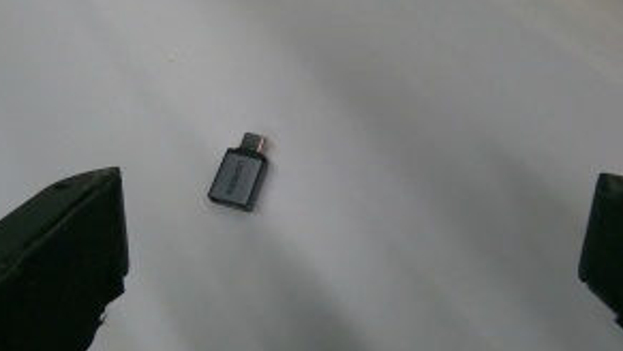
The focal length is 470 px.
Query: How far should the jaws open to grab the small grey USB adapter?
Result: Roughly 1.5 centimeters.
